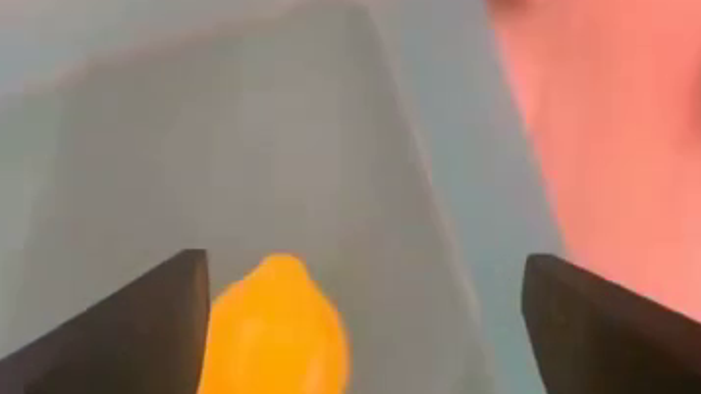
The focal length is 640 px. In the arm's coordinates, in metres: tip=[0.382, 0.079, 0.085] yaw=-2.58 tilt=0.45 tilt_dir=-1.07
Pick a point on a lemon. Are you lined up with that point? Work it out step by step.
Lemon: pixel (273, 361)
Where the gripper would land: (329, 274)
Gap right in the image ~ -0.016 m
Gap up in the image ~ -0.020 m
Image right, in the arm's axes = (cos(yaw), sin(yaw)) = (cos(-2.58), sin(-2.58)) = (-0.846, -0.533)
Image up, in the arm's axes = (-sin(yaw), cos(yaw)) = (0.533, -0.846)
Move = gap right * image right + gap up * image up = -0.016 * (-0.846, -0.533) + (-0.020) * (0.533, -0.846) = (0.003, 0.025) m
Goal = tip + move = (0.382, 0.079) + (0.003, 0.025) = (0.385, 0.104) m
Length of the move = sqrt(0.003**2 + 0.025**2) = 0.025 m
Lined up (within 0.02 m)? 0.025 >= 0.02, so no
